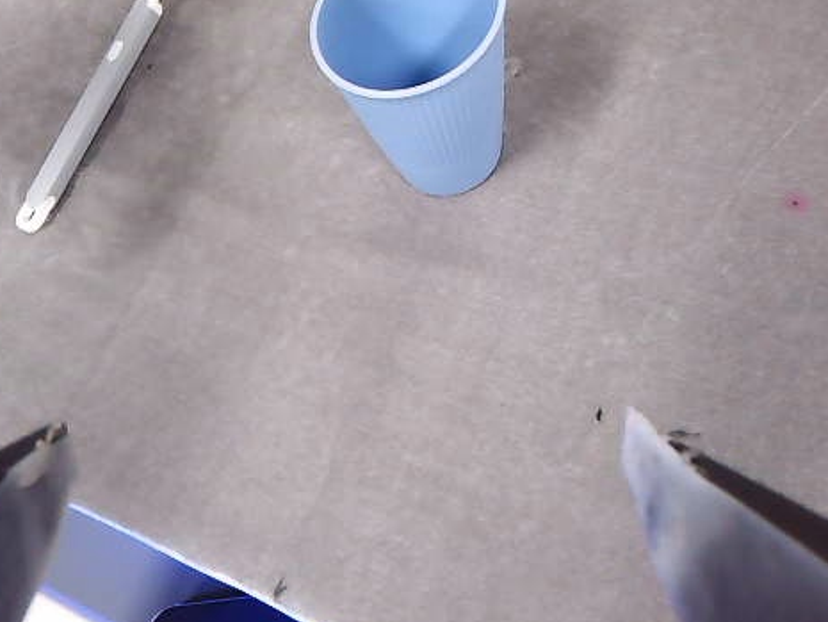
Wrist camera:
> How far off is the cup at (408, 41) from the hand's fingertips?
Approx. 0.296 meters.
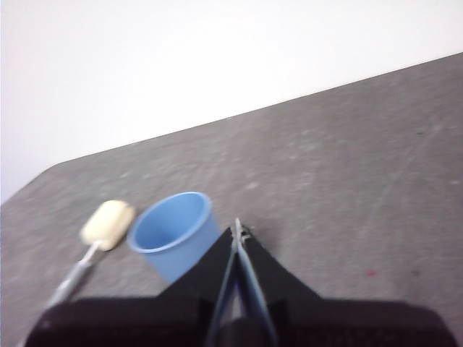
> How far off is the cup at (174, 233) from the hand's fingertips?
Approx. 0.236 meters.
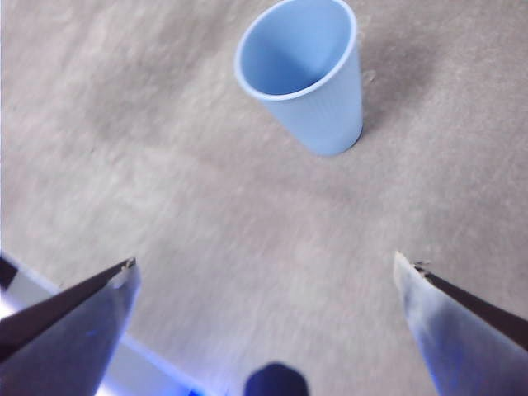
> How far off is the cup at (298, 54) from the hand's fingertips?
Approx. 0.210 meters.
